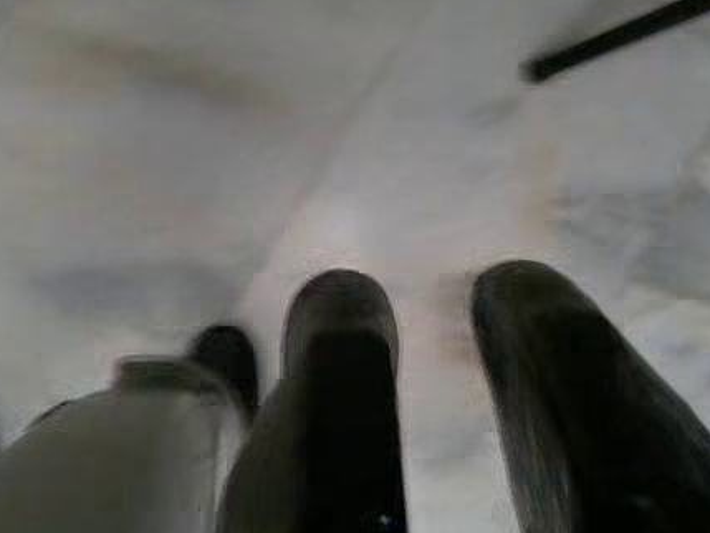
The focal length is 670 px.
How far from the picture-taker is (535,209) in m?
0.674

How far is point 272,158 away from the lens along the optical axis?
645 millimetres

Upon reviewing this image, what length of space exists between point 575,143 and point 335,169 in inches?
9.67

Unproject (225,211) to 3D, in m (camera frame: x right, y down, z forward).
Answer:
(-0.124, -0.052, 0.643)

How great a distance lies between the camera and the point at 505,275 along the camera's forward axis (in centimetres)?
9.8

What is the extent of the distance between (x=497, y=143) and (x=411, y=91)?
0.328 ft

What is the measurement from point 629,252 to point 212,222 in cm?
42.2

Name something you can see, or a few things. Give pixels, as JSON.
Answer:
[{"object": "pale tiled floor", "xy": [78, 126]}]

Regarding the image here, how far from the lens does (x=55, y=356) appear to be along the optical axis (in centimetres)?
63.0

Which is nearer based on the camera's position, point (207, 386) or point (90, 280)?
point (207, 386)

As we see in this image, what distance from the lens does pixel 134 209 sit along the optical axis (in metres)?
0.635

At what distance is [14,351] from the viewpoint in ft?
2.058

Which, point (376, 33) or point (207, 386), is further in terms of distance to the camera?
point (376, 33)

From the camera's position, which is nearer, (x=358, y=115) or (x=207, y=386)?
(x=207, y=386)

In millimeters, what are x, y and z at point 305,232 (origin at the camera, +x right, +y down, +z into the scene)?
(-48, -32, 651)

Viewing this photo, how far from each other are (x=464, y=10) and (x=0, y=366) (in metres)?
0.555

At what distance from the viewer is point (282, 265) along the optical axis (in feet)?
2.129

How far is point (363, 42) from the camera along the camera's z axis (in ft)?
2.108
